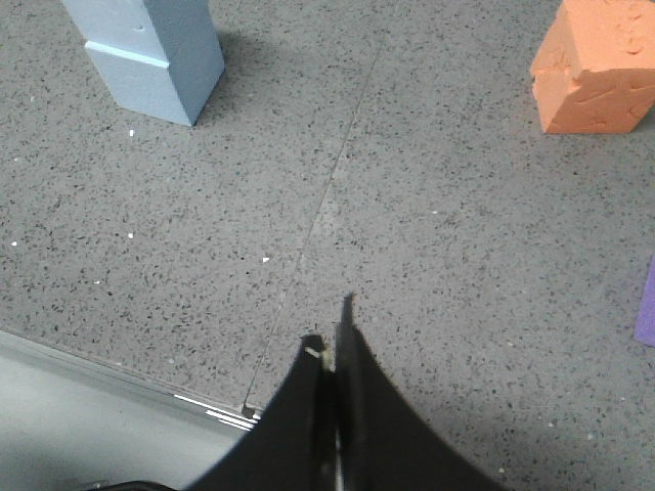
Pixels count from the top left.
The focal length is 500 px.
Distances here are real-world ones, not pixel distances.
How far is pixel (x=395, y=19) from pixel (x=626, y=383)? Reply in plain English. Taking depth into account, pixel (x=395, y=19) and pixel (x=626, y=383) are 30.4 cm apart.
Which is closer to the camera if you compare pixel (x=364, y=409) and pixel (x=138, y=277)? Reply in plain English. For pixel (x=364, y=409) versus pixel (x=138, y=277), closer to the camera is pixel (x=364, y=409).
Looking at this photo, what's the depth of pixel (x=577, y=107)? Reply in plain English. The distance between the lens and pixel (x=577, y=107) is 32.8 cm.
